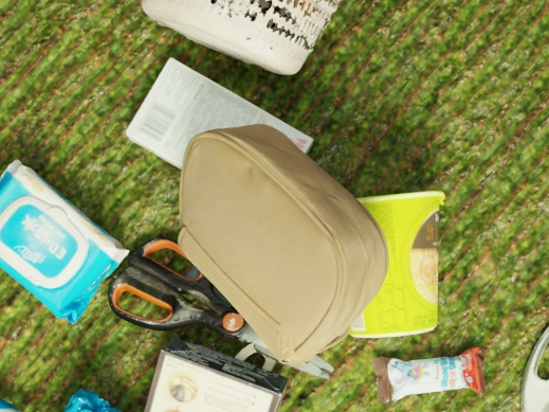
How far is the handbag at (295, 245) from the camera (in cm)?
81.3
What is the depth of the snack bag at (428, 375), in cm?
89.9
